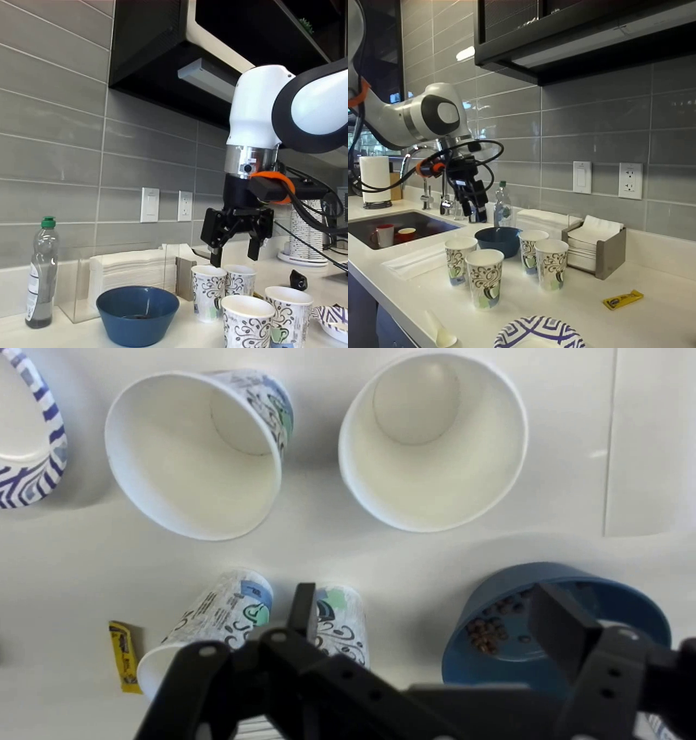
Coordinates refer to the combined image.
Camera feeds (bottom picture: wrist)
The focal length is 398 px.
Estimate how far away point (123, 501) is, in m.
0.348
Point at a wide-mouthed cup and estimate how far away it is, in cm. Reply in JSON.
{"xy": [435, 441], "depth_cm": 29.5}
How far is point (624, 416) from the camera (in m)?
0.283
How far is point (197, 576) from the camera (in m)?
0.386
